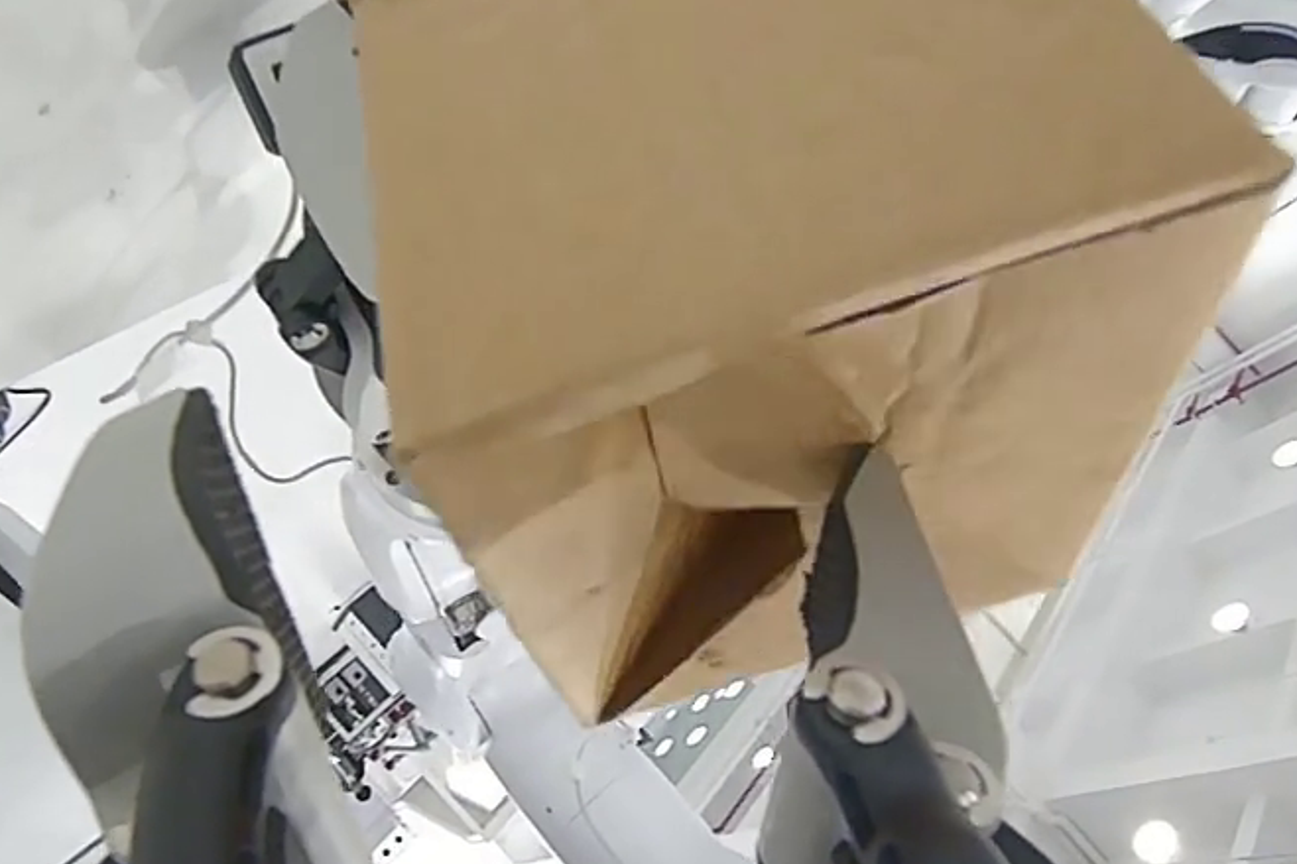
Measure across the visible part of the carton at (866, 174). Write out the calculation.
Physical span ≈ 9.6 cm
Endpoints: (378, 276), (1226, 100)
Apparent span = √((1226 - 378)² + (276 - 100)²) = 866 px
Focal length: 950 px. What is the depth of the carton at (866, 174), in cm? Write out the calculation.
Depth = focal length × physical span / apparent span = 950 × 9.6 / 866 = 10.5 cm
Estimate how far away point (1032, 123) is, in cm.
10.2
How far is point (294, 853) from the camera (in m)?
0.087
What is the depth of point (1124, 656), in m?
6.998
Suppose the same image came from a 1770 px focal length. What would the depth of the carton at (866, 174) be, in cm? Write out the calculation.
Depth = focal length × physical span / apparent span = 1770 × 9.6 / 866 = 19.6 cm
